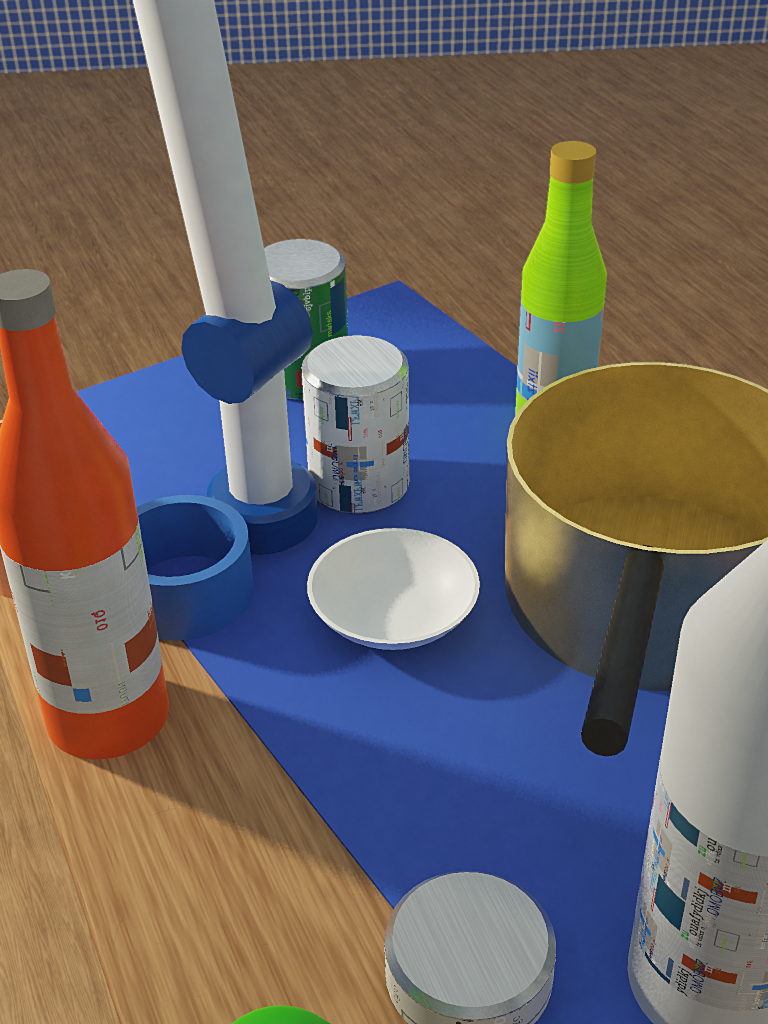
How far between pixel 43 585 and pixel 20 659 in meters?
0.17

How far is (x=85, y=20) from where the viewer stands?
3.75 m

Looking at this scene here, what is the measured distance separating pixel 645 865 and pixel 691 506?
15.59 inches

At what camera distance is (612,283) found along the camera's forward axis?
9.418 ft

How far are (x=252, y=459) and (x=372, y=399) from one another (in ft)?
0.30

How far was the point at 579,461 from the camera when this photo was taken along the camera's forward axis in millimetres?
976

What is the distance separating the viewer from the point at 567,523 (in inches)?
31.80

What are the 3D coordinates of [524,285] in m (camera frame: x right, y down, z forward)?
(0.100, -0.162, 0.989)

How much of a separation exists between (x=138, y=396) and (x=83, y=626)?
1.305ft

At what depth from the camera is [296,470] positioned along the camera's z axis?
0.98 metres

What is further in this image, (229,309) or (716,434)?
(716,434)

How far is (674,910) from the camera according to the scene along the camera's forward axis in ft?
2.05

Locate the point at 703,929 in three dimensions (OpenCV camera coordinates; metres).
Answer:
(0.143, 0.186, 0.617)

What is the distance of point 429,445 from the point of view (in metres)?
1.06

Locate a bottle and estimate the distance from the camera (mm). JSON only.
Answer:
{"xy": [73, 544], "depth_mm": 724}

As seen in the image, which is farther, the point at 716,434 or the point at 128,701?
the point at 716,434

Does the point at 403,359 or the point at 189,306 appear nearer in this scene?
the point at 403,359

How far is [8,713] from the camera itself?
6.424 ft
